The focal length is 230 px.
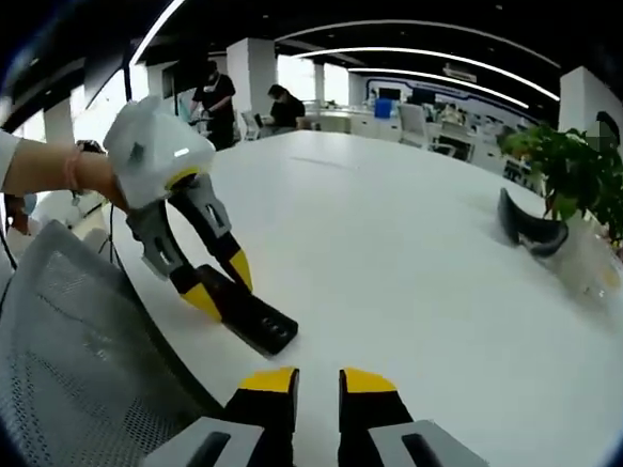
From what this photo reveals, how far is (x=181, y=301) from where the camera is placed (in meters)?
0.22

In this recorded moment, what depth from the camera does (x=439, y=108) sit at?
364.9 cm

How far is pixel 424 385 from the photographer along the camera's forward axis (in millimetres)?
140

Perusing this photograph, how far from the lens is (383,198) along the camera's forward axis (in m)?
0.43

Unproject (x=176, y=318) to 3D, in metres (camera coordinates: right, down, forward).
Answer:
(-0.148, 0.089, 0.202)

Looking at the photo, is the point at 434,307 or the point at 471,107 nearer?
the point at 434,307

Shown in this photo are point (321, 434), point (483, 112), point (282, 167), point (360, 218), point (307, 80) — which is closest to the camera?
point (321, 434)

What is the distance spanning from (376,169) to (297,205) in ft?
1.01

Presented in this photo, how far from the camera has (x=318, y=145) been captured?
2.812 feet

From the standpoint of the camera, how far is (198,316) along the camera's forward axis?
0.676 feet

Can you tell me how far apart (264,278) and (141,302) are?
169 millimetres

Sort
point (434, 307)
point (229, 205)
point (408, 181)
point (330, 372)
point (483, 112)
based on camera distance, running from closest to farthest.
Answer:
point (330, 372), point (434, 307), point (229, 205), point (408, 181), point (483, 112)

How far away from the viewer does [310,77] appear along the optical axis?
4382mm

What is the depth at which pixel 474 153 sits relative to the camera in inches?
74.98

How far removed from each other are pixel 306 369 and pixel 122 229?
0.50 m

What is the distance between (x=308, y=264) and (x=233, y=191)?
0.977 feet

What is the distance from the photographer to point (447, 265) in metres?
0.27

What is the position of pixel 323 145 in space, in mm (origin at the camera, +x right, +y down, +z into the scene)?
(45, -352, 856)

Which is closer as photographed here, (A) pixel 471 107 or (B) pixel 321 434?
(B) pixel 321 434

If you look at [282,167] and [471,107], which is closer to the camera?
[282,167]

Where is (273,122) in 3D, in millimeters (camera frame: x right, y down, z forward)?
(-455, -1334, 2436)

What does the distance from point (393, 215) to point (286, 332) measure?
28.2 centimetres

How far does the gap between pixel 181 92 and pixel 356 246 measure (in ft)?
6.75
